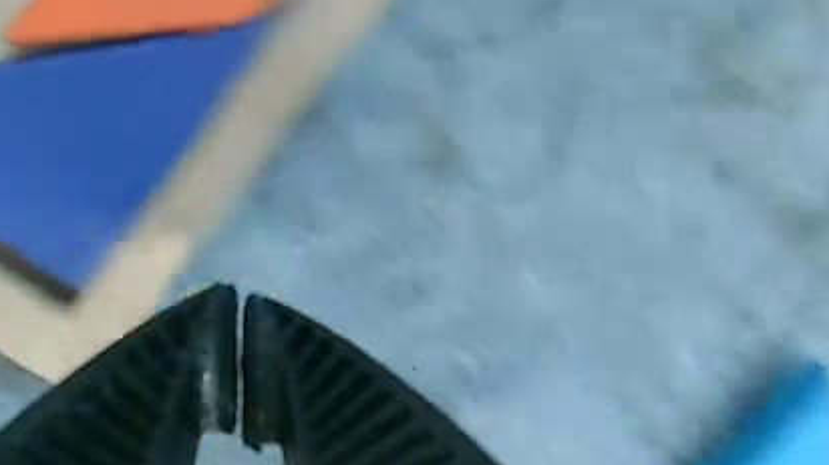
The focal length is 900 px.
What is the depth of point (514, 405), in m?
0.149
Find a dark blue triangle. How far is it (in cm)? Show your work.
Position in the image: (45, 135)
Edges: (35, 51), (80, 286)
Apparent size = √((80 − 35)² + (286 − 51)²) = 239 px
Physical size ≈ 3.5 cm
Distance from the camera = focal length × physical size ÷ apparent size = 900 × 3.5 ÷ 239 = 13.2 cm
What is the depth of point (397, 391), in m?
0.105
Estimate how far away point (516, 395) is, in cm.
14.9
